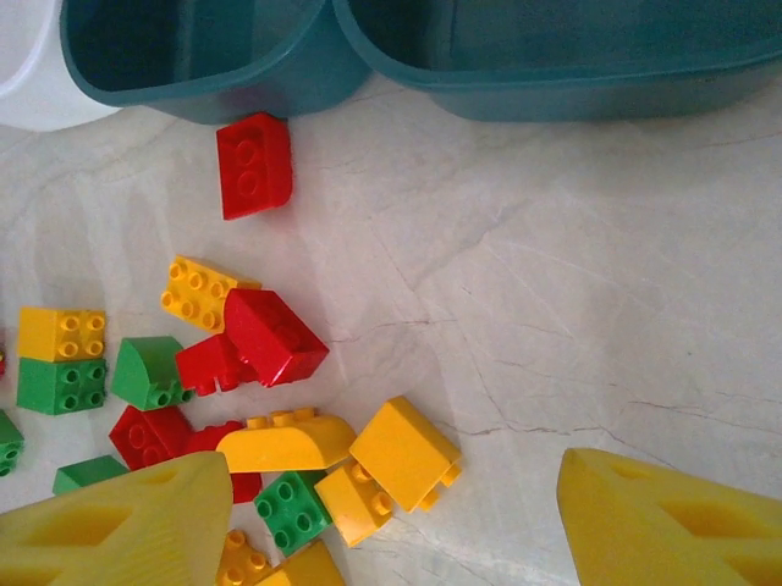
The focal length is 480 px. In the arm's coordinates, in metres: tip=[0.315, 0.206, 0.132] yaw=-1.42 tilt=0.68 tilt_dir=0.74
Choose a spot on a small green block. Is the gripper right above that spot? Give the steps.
Small green block: pixel (295, 513)
Going straight down, the gripper lands at: (508, 401)
Gap right in the image ≈ -0.096 m
Gap up in the image ≈ -0.053 m
Image right, in the arm's axes = (cos(yaw), sin(yaw)) = (cos(-1.42), sin(-1.42)) = (0.150, -0.989)
Image up, in the arm's axes = (-sin(yaw), cos(yaw)) = (0.989, 0.150)
Move = gap right × image right + gap up × image up = -0.096 × (0.150, -0.989) + (-0.053) × (0.989, 0.150) = (-0.067, 0.087) m
New position = tip + move = (0.315, 0.206) + (-0.067, 0.087) = (0.248, 0.293) m
Length of the move = √((-0.067)² + 0.087²) = 0.110 m
Lined up (within 0.02 m)? 0.110 ≥ 0.02, so no
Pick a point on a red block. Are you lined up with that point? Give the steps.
Red block: pixel (253, 147)
Going straight down, the gripper lands at: (508, 401)
Gap right in the image ≈ -0.116 m
Gap up in the image ≈ 0.123 m
Image right, in the arm's axes = (cos(yaw), sin(yaw)) = (cos(-1.42), sin(-1.42)) = (0.150, -0.989)
Image up, in the arm's axes = (-sin(yaw), cos(yaw)) = (0.989, 0.150)
Move = gap right × image right + gap up × image up = -0.116 × (0.150, -0.989) + 0.123 × (0.989, 0.150) = (0.104, 0.133) m
New position = tip + move = (0.315, 0.206) + (0.104, 0.133) = (0.419, 0.339) m
Length of the move = √(0.104² + 0.133²) = 0.169 m
Lined up (within 0.02 m)? 0.169 ≥ 0.02, so no
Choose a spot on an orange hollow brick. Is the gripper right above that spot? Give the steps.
Orange hollow brick: pixel (193, 296)
Going straight down, the gripper lands at: (508, 401)
Gap right in the image ≈ -0.159 m
Gap up in the image ≈ 0.050 m
Image right, in the arm's axes = (cos(yaw), sin(yaw)) = (cos(-1.42), sin(-1.42)) = (0.150, -0.989)
Image up, in the arm's axes = (-sin(yaw), cos(yaw)) = (0.989, 0.150)
Move = gap right × image right + gap up × image up = -0.159 × (0.150, -0.989) + 0.050 × (0.989, 0.150) = (0.026, 0.165) m
New position = tip + move = (0.315, 0.206) + (0.026, 0.165) = (0.341, 0.371) m
Length of the move = √(0.026² + 0.165²) = 0.167 m
Lined up (within 0.02 m)? 0.167 ≥ 0.02, so no
